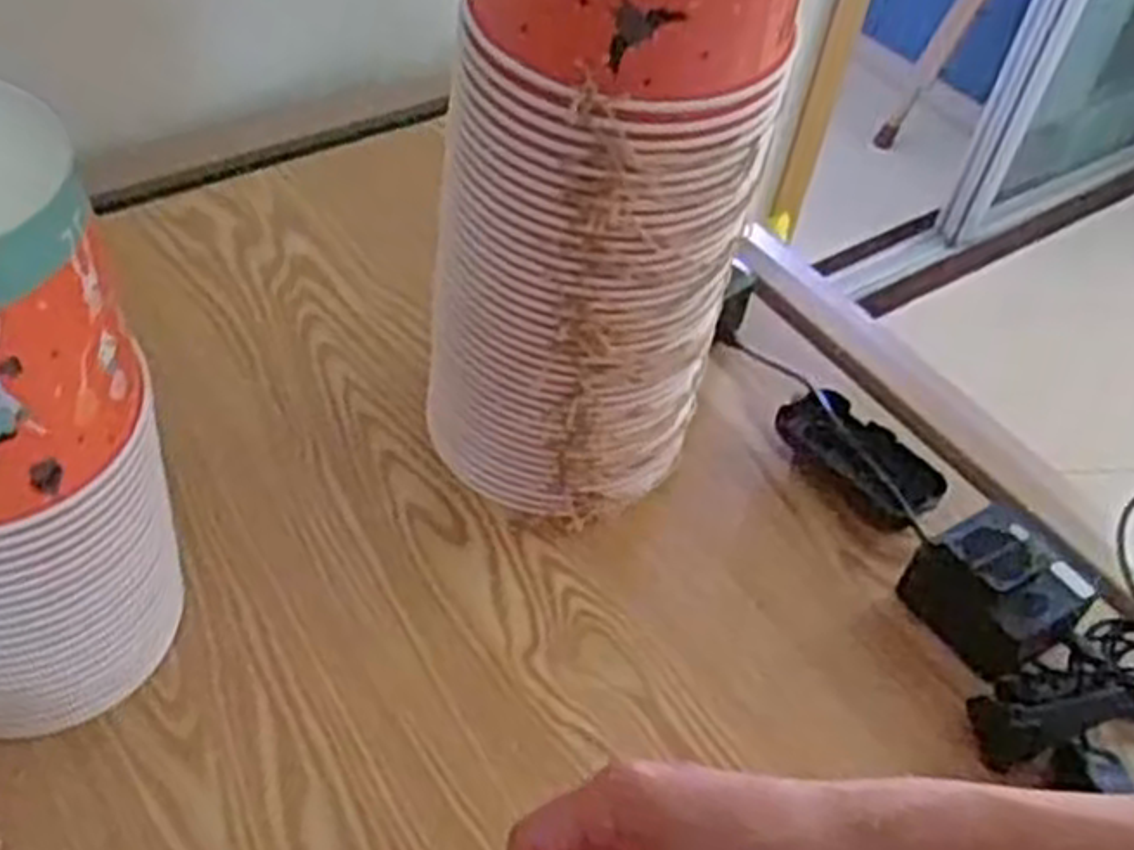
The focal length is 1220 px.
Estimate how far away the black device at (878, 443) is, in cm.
77.5
